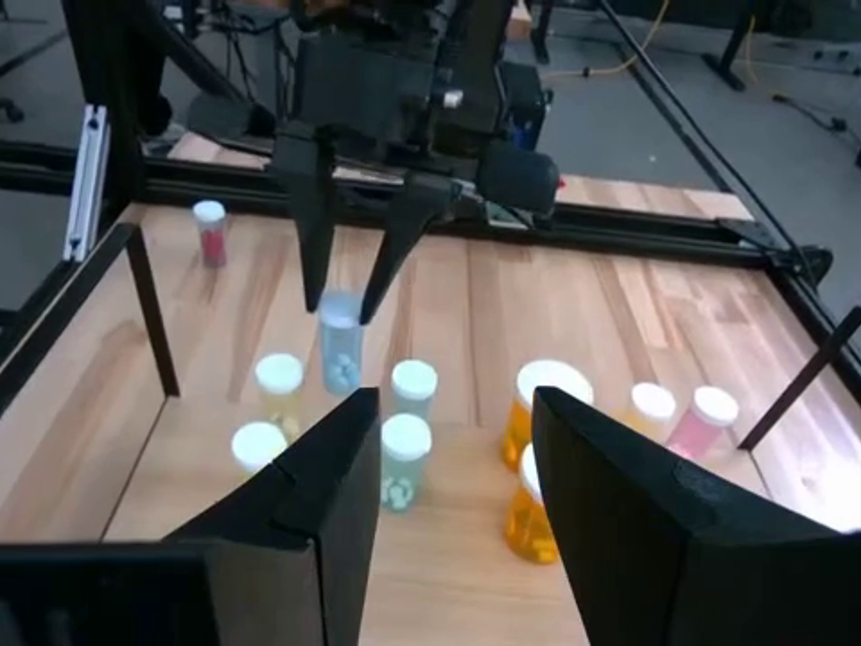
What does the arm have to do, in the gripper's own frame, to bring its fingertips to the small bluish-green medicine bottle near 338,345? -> It's 5 cm to the left, 7 cm down and 20 cm forward in the gripper's frame.
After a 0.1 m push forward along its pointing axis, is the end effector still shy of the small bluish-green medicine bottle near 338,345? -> yes
